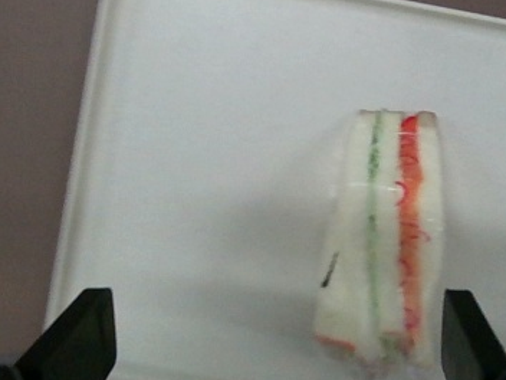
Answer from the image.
1. How much jaw opening does the sandwich require? [cm]
6.4 centimeters
2. What's the as-the-crow-flies distance from the cream tray at (222, 140) to the sandwich at (385, 226)? [cm]
11.3 centimeters
3. How long is the sandwich in reality? [cm]
14.1 centimeters
4. How far back from the lens is the cream tray? [cm]
33.9 centimeters
5. Depth to the sandwich, please. [cm]
29.6 centimeters
